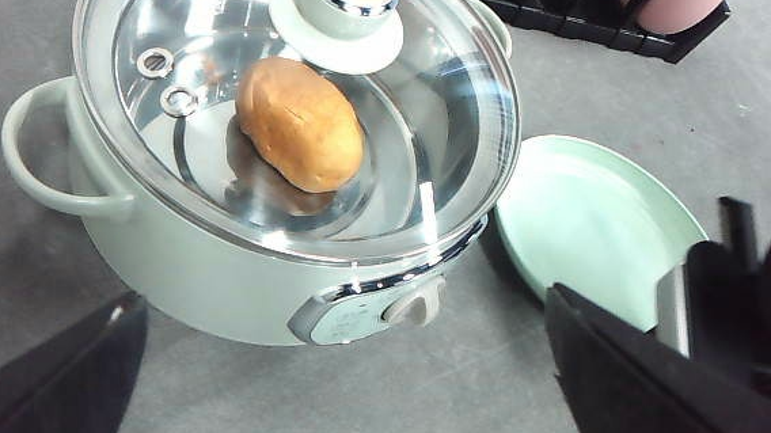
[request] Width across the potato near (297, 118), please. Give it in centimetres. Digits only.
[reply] 6.2
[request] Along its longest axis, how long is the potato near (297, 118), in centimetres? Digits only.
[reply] 9.0
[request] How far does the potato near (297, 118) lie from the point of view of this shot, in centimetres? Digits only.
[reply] 35.9
